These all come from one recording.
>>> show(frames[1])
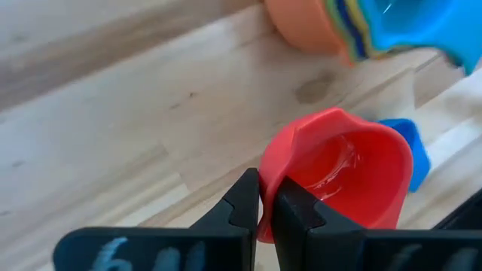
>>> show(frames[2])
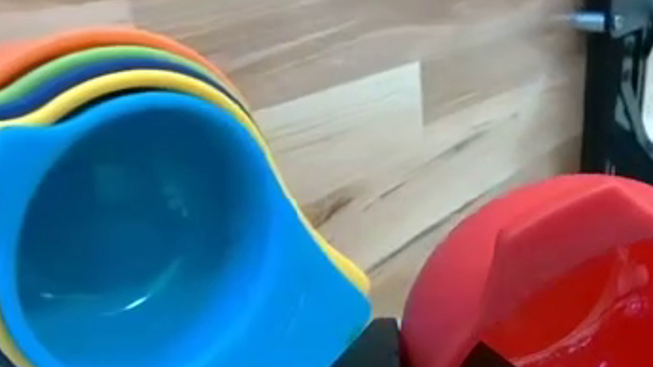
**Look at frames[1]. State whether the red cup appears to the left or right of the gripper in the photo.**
right

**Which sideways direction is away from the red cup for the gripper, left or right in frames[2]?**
left

